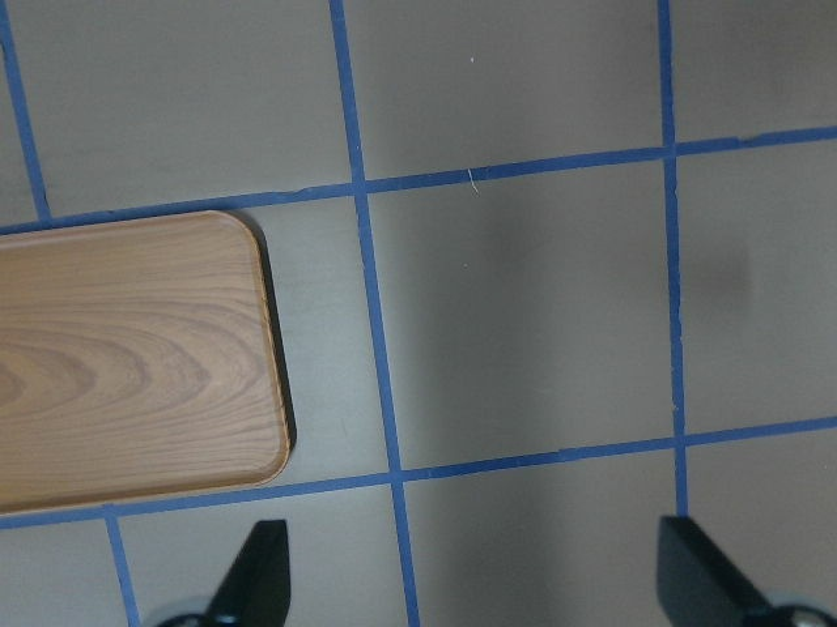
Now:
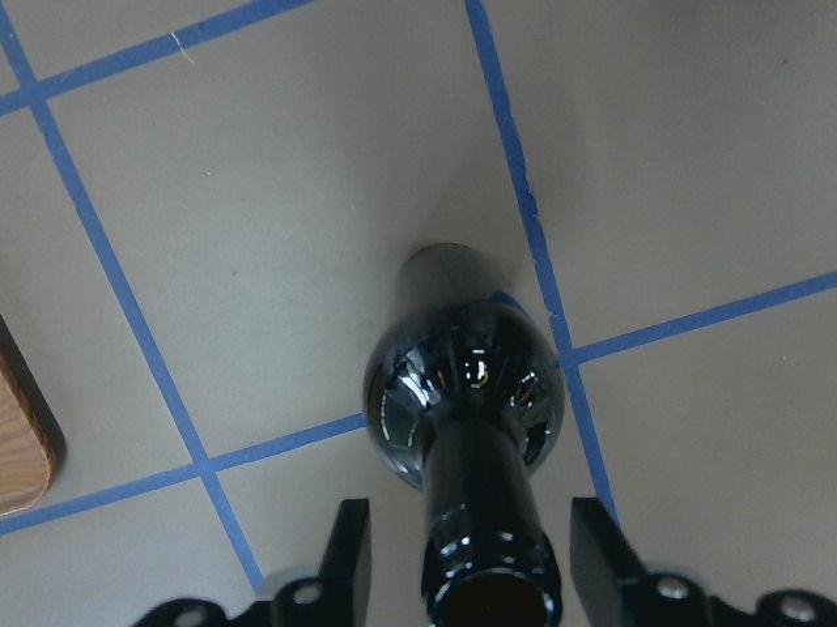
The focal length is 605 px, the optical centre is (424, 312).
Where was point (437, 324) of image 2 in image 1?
moved
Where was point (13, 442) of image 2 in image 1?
[258, 432]
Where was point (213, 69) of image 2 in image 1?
[489, 198]
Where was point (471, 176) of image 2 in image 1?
[643, 301]
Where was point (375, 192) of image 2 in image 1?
[576, 299]
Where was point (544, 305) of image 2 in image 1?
[673, 398]
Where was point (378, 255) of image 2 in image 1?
[567, 342]
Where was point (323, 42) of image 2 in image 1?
[567, 195]
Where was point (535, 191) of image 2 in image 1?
[683, 319]
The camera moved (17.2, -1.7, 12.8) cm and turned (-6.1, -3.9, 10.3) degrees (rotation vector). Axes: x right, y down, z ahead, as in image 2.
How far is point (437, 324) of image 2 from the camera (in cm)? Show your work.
Same point in image 1: it moved, so can't triangulate
Estimated depth ≈ 20.4 cm
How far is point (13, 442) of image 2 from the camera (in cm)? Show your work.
Same point in image 1: (258, 432)
Lens distortion: small
Corrected for the turn = (258, 432) rotated by (6.1, 3.9, -10.3) degrees = (321, 388)
Shift in x = 321 - 13 = 308 px
Pixels from centre = 321 - 424 = -103 px
Depth = (focal length * move right - pixels from centre * move ahead) / shift = (605 * 17.2 - (-103) * 12.8) / 308 = (10406 - (-1318.4)) / 308 = 11724.4 / 308 = 38.1 cm
